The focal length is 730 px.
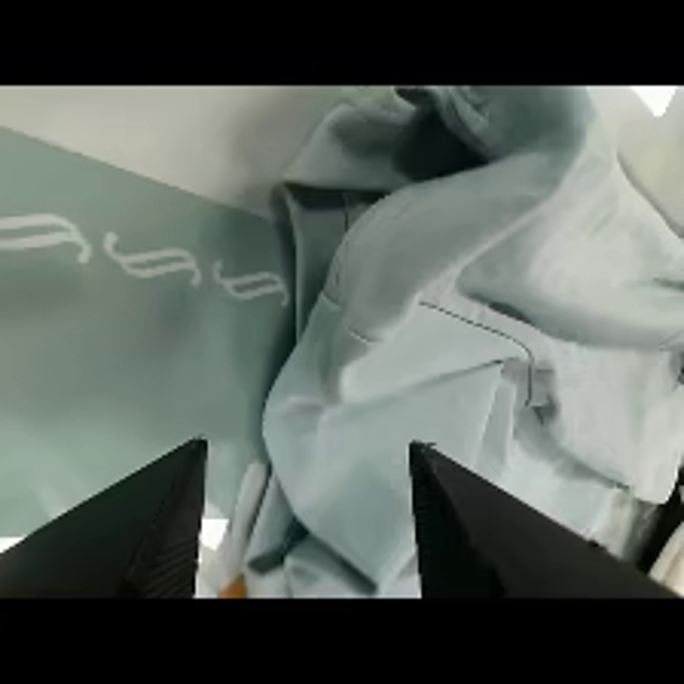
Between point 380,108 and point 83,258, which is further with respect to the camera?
point 380,108

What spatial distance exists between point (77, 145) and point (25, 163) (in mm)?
12

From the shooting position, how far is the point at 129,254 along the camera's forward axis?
177 mm

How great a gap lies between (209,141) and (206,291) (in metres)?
0.040

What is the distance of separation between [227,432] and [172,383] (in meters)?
0.031

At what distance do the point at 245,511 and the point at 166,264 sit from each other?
98 millimetres

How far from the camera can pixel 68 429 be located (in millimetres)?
182

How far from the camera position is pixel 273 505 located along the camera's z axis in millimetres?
255

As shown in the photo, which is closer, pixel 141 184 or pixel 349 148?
pixel 141 184

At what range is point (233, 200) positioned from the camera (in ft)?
0.635

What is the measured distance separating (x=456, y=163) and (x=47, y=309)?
15.1cm

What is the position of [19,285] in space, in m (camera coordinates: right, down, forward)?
(-0.065, -0.015, 0.160)

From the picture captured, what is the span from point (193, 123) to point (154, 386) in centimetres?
6.9

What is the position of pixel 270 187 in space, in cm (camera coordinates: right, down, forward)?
(-1.3, -4.6, 20.1)

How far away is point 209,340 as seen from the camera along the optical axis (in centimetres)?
20.6

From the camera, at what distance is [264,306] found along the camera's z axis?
21.6 cm

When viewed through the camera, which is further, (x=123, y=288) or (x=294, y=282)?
(x=294, y=282)

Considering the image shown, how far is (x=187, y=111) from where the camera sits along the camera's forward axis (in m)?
0.174

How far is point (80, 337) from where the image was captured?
175 millimetres

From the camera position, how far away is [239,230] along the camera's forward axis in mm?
199

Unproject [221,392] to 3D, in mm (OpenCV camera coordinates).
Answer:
(-29, 11, 217)
